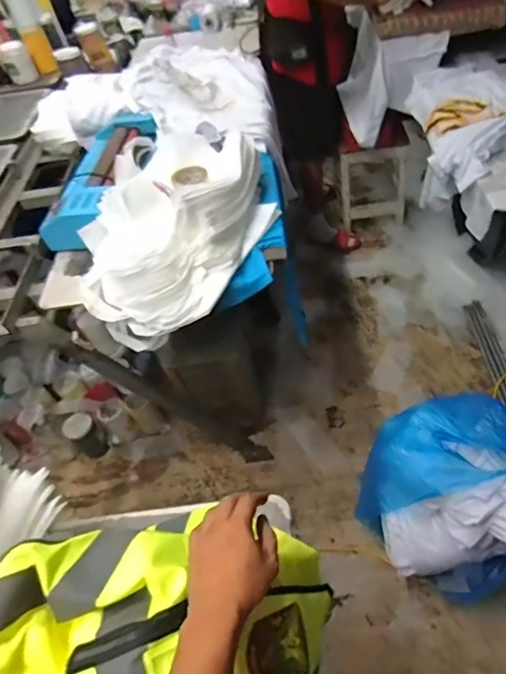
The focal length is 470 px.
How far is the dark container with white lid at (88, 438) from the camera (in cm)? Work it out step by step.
Edges: (68, 416), (105, 454)
True span ≈ 19.2 cm
Span in pixels = √((105 − 68)² + (454 − 416)²) = 53 px
Distance = focal length × true span ÷ span in pixels = 470 × 19.2 ÷ 53 = 170.3 cm
